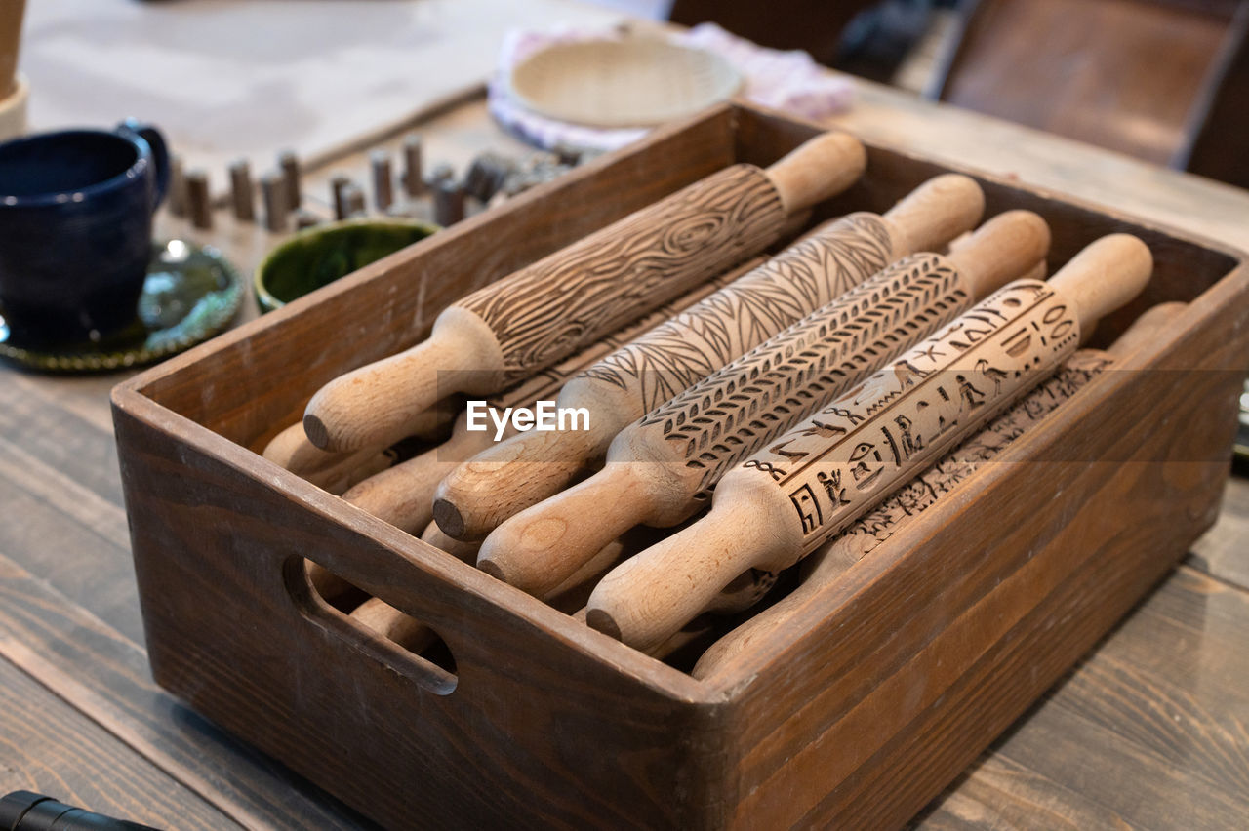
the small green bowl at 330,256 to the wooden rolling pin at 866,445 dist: 0.433 metres
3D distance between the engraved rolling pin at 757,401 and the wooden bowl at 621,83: 0.714 metres
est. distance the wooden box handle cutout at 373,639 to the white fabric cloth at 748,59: 0.863 metres
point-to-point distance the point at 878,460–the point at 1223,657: 0.261 metres
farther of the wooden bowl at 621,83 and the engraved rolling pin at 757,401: The wooden bowl
